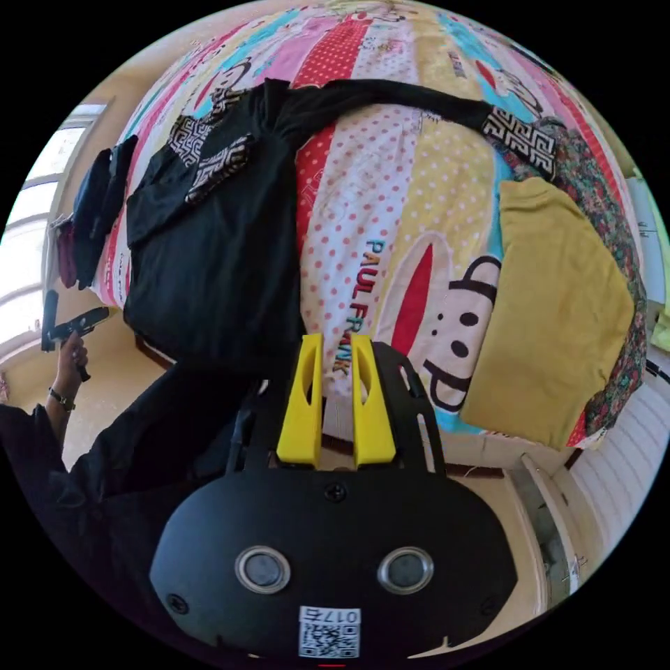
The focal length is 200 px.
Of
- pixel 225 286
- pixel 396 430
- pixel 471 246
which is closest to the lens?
pixel 396 430

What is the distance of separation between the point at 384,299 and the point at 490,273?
0.412ft

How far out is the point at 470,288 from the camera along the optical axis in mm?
176

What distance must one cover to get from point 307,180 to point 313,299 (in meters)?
0.14

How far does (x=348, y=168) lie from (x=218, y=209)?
18.2 centimetres

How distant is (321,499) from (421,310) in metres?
0.20

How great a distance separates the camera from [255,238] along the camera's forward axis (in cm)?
20.5

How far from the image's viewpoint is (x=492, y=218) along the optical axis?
148mm

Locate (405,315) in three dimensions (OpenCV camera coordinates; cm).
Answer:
(7.6, -3.0, 20.2)

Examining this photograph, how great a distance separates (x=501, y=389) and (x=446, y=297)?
12.1cm

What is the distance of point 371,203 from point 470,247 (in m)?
0.12

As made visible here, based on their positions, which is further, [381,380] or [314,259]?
[314,259]

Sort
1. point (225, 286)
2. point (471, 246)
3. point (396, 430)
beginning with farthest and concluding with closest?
point (225, 286) → point (471, 246) → point (396, 430)

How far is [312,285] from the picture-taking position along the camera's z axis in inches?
8.31

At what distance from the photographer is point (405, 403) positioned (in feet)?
0.25

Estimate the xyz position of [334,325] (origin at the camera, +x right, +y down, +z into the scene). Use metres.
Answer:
(0.000, -0.019, 0.216)

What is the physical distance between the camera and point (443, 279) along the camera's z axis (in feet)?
0.60

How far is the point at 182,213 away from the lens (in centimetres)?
22.7

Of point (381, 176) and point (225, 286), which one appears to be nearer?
point (381, 176)

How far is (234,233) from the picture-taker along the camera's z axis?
0.683 feet

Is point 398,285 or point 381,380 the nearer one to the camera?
point 381,380

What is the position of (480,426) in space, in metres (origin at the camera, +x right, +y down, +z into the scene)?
(0.173, 0.099, 0.183)

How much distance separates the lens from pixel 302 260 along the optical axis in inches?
8.16
